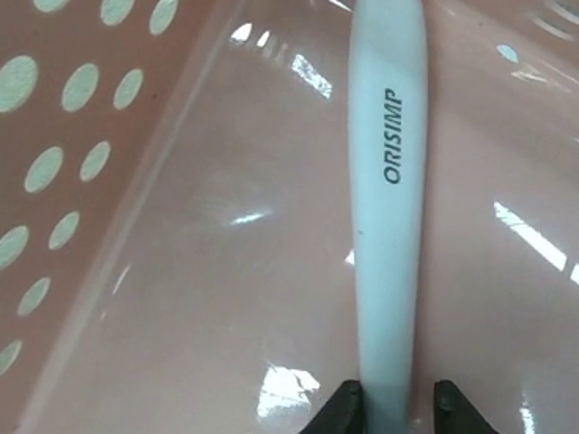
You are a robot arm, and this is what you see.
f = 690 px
The camera depth at the white toothbrush at pixel (x=389, y=147) is 13.0 cm.
The segment joining the pink basket at pixel (x=43, y=22) and the point at (x=560, y=73) has a length of 9.2 cm.
Looking at the point at (x=542, y=288) and the pink basket at pixel (x=43, y=22), what sits nearer the lens is the pink basket at pixel (x=43, y=22).
Depth comparison of the point at (x=485, y=274) and the point at (x=345, y=420): the farther is the point at (x=485, y=274).
The z-distance from the camera to the point at (x=578, y=351) is 14.0 cm.
The distance of the white toothbrush at pixel (x=389, y=147) from the point at (x=578, y=351) is about 6.2 cm.
Looking through the camera, the point at (x=560, y=73) is about 12.9 cm away.
